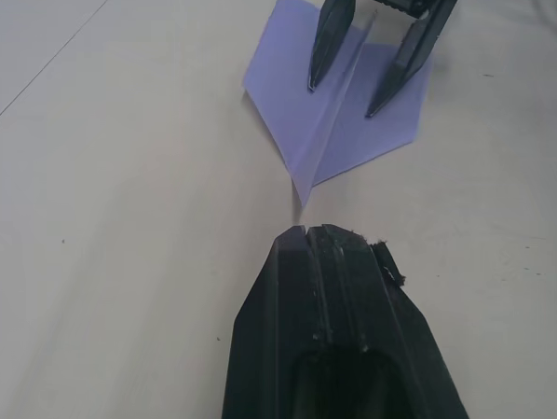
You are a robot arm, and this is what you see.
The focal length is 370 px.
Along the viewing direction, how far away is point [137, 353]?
The camera is 0.172 m from point [137, 353].

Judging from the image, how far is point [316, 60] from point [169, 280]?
Approximately 0.152 m.

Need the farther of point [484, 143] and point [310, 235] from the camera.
Point [484, 143] is deeper.

